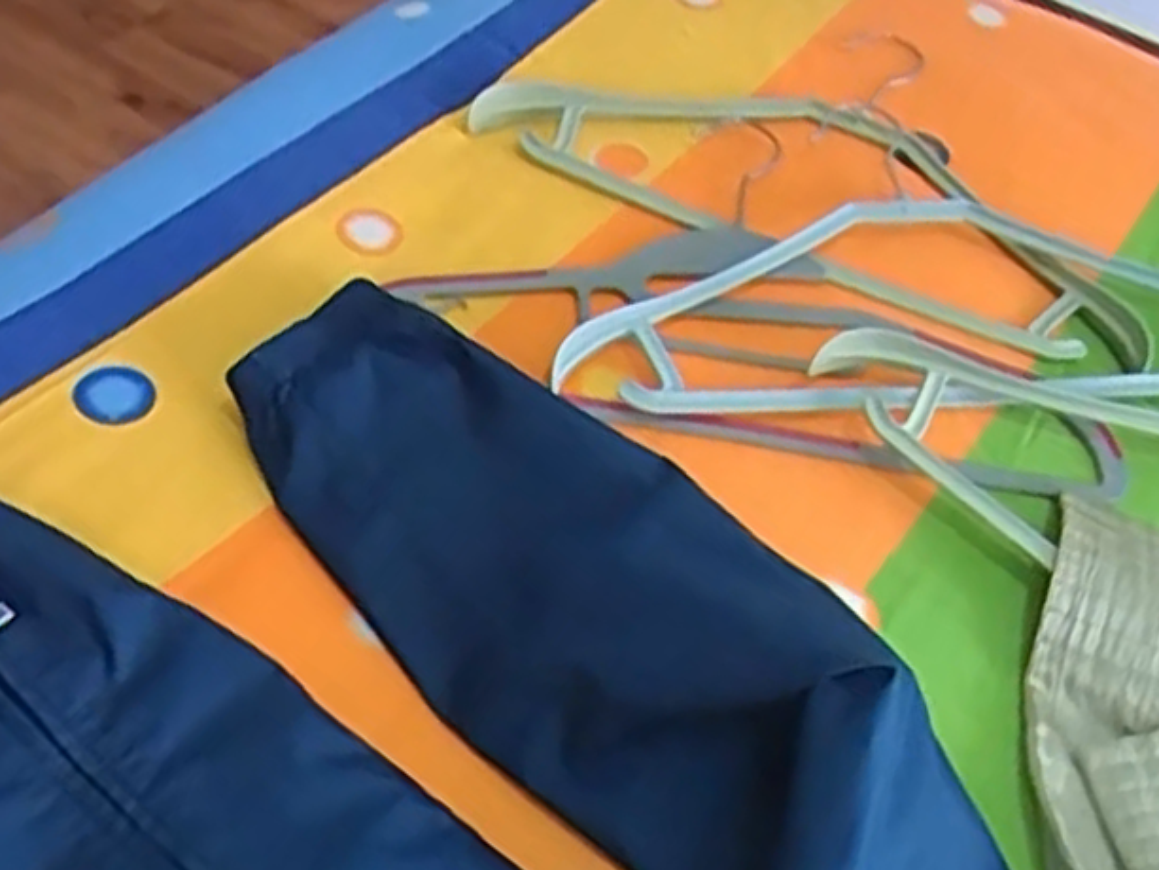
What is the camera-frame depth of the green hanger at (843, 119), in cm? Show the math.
Opposite edges: (486, 88), (1153, 345)
Real size across the view: about 40.7 cm
Apparent size = sqrt((1153 - 486)^2 + (345 - 88)^2) = 715 px
Focal length: about 1210 px
Distance from the camera = focal length * real size / apparent size = 1210 * 40.7 / 715 = 68.9 cm
